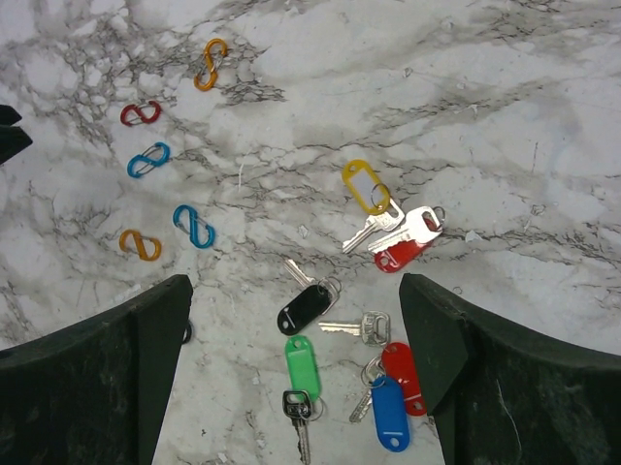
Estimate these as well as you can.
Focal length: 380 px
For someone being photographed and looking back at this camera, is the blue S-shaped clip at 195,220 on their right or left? right
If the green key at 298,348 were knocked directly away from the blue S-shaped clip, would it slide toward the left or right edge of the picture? right
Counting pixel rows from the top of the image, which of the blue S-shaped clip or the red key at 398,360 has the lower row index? the blue S-shaped clip
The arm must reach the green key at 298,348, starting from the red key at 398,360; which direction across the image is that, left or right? left
